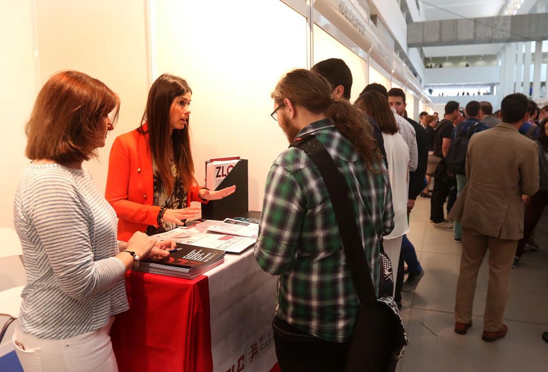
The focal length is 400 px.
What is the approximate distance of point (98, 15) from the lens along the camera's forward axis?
2.05 m

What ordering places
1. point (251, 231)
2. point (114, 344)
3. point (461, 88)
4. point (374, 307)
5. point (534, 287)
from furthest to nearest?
point (461, 88)
point (534, 287)
point (251, 231)
point (114, 344)
point (374, 307)

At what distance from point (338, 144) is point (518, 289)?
3275 millimetres

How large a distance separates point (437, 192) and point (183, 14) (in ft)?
15.0

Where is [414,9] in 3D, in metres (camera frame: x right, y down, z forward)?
(5.77, -7.26, 16.61)

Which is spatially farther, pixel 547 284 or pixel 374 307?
pixel 547 284

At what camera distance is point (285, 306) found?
1263mm

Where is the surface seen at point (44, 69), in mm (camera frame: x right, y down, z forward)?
(-1069, -539, 1881)

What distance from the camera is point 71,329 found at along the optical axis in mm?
1089

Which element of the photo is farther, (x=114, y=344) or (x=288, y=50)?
(x=288, y=50)

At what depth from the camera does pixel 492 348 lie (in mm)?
2660

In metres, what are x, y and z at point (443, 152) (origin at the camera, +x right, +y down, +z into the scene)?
(2.36, -0.46, 5.62)

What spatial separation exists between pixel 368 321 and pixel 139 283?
726 millimetres

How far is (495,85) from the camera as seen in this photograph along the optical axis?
2669 cm

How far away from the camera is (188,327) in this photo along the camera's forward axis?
125cm

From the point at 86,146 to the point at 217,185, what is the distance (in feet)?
4.36

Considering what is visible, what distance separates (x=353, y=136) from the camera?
1.20 meters

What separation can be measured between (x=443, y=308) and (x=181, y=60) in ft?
8.92

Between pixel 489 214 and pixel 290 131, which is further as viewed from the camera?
pixel 489 214

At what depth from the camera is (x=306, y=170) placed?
1.12 metres

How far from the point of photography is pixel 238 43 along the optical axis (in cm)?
310

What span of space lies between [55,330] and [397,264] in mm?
2163

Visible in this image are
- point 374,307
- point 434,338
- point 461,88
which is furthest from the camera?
point 461,88
